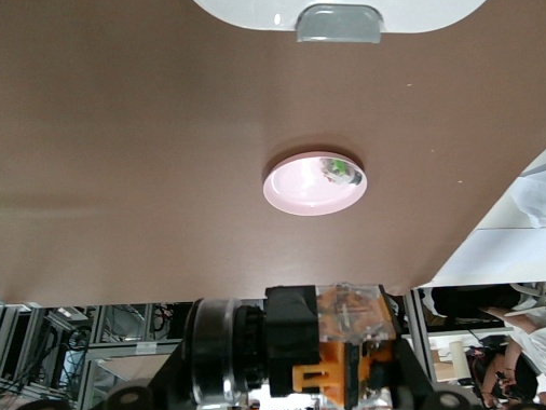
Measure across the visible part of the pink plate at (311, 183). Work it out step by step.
Physical size ≈ 17.7 cm
Edges: (264, 183), (366, 183)
Size in the image = 366 − 264 = 102 px
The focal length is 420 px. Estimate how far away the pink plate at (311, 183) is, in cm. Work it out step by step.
Distance = focal length × physical size / size in the image = 420 × 17.7 / 102 = 72.9 cm
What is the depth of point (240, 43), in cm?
49.1
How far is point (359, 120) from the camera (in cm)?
62.2
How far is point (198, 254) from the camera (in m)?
0.957
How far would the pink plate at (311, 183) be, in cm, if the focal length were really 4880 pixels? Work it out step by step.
Distance = focal length × physical size / size in the image = 4880 × 17.7 / 102 = 846.8 cm
